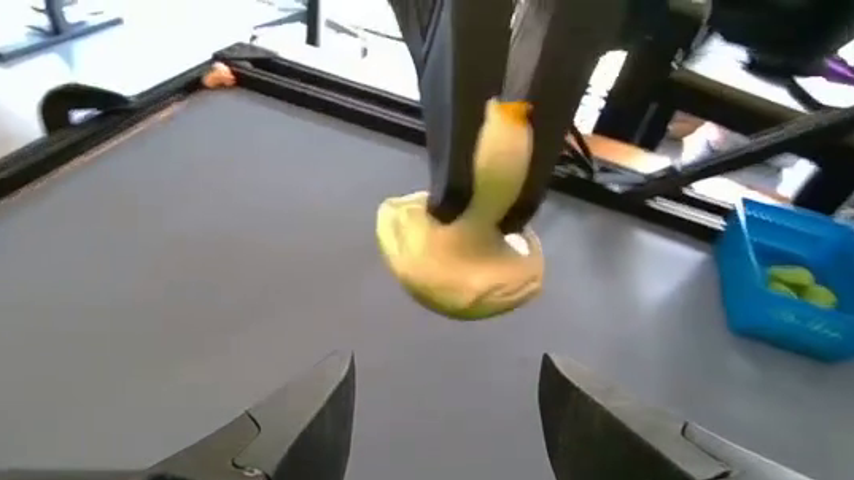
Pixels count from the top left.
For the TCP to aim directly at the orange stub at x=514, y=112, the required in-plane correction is 9 mm right and 54 mm up.
